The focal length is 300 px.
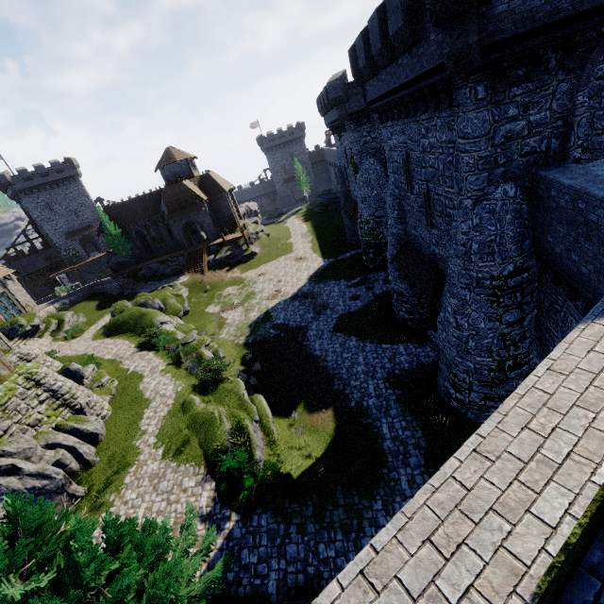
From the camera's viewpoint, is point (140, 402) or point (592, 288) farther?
point (140, 402)

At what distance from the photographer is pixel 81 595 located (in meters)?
5.18

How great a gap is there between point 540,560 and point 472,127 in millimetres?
11197

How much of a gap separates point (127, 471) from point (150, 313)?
656 inches

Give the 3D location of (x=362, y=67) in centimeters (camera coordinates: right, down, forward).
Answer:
(302, -1162, 1496)

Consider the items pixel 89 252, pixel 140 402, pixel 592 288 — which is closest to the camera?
pixel 592 288

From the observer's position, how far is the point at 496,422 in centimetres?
322

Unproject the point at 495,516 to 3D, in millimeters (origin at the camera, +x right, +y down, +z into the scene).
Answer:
(1629, 1804, 2537)

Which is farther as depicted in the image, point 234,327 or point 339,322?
point 234,327

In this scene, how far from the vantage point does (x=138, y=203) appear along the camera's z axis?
155ft

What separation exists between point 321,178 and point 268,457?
7609 cm

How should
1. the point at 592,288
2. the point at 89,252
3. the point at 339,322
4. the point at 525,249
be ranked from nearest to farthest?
the point at 592,288
the point at 525,249
the point at 339,322
the point at 89,252

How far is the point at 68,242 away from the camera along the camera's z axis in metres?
57.2

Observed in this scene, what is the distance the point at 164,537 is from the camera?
7371mm

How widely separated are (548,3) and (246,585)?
19.8 m

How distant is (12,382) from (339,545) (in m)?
17.3

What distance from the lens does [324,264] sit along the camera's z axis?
119 feet

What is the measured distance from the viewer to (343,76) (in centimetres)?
2458

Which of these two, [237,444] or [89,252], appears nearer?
[237,444]

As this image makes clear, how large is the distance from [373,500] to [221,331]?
1992 centimetres

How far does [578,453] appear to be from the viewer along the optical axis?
2752 millimetres

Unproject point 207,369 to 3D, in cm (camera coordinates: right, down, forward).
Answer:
(-634, 451, 2019)

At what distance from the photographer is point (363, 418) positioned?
16.3 m
